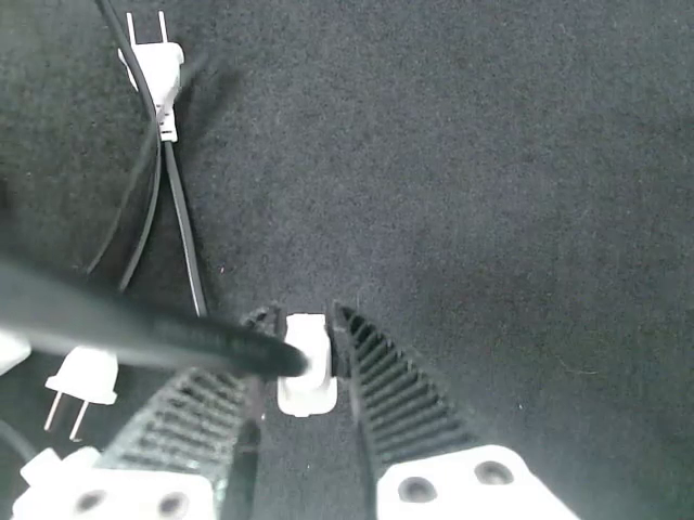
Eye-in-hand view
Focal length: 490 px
The estimated depth of point (303, 69) from the camera is 0.209m.
The direct distance between point (626, 67) and point (663, 219) works out to 0.066m.
Seen from the camera, point (295, 144) lies at a depth of 0.205m.
The distance separating point (381, 192) and point (295, 144) is roughly 0.041m.
By my estimate, point (663, 219) is 0.202m from the camera.
In camera coordinates, point (626, 67) has a depth of 0.210m.
From where the picture was taken, point (627, 372) is about 0.195m away.
